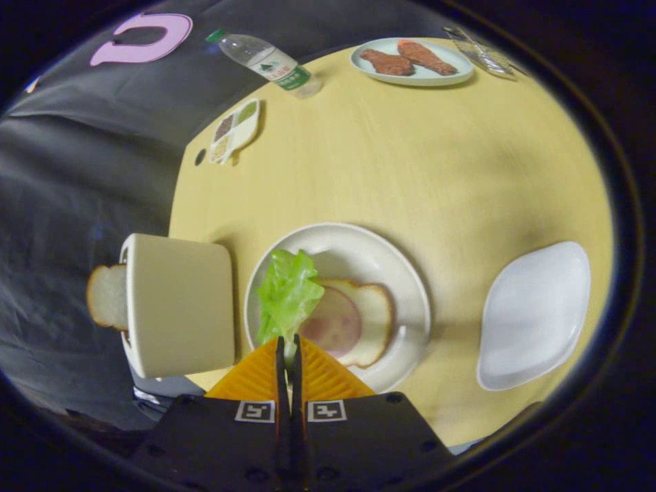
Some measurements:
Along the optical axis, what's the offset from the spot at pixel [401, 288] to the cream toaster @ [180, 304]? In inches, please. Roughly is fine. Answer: 2 inches
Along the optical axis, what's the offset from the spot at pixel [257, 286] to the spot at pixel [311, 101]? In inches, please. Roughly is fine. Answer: 2 inches
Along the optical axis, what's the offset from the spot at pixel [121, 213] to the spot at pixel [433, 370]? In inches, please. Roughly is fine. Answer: -14 inches
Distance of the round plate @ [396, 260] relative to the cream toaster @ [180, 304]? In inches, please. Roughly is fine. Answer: 10 inches
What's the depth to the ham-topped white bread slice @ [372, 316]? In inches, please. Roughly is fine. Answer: 8 inches
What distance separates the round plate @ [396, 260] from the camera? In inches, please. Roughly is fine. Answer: 8 inches
